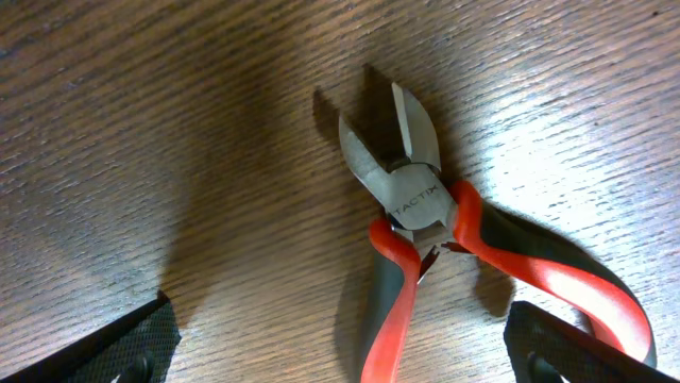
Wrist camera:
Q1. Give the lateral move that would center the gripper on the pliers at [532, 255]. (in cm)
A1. right: 4.4

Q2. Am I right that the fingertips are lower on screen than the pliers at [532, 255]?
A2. yes

